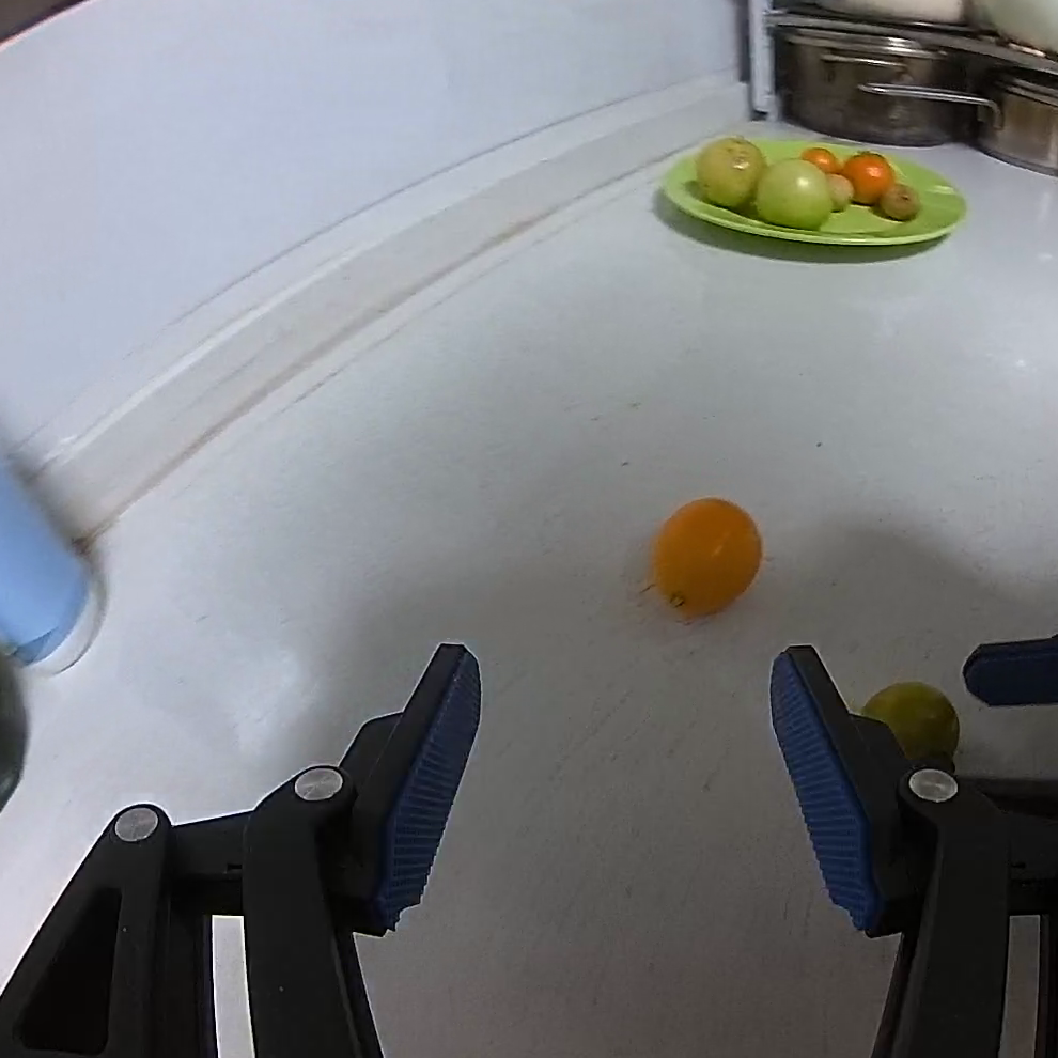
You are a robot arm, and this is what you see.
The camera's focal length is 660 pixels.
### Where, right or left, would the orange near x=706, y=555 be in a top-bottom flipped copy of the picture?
right

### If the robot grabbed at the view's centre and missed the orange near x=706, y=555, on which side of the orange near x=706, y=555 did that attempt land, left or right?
left

